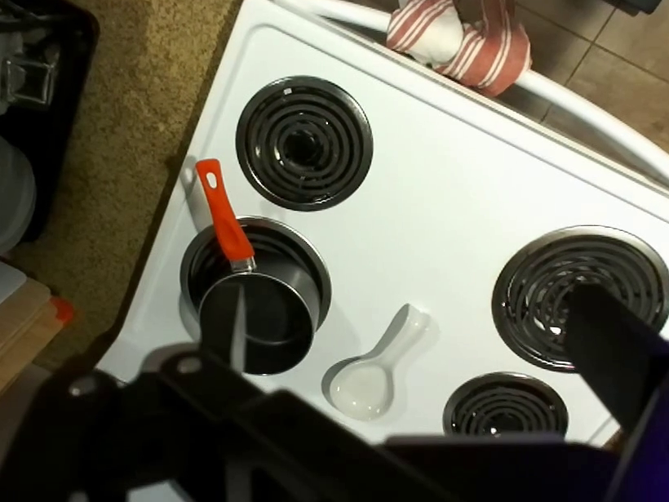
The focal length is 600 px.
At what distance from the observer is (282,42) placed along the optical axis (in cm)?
75.4

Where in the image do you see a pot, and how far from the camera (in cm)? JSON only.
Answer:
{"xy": [269, 322], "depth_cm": 91.2}

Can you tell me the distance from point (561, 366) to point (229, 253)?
0.519 metres

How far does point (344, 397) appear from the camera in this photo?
95.8 cm

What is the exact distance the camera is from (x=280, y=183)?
0.836m

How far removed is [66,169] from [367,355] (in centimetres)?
54.8

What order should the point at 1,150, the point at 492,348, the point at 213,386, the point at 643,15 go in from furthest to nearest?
the point at 643,15, the point at 492,348, the point at 1,150, the point at 213,386

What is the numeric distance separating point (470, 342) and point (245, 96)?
0.486 m

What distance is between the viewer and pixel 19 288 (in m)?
0.839

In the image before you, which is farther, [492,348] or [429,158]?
[492,348]

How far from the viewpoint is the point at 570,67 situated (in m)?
1.579

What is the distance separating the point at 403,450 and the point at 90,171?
900 mm

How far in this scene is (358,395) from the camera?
3.130 feet

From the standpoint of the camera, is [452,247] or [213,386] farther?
[452,247]

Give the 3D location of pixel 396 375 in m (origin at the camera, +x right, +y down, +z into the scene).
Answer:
(0.096, 0.195, 0.949)

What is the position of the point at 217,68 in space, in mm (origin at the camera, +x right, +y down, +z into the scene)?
(-153, -238, 773)

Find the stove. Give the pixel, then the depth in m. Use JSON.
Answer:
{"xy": [424, 208], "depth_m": 0.832}

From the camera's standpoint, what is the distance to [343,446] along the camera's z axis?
87 millimetres

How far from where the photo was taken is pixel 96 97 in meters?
0.848
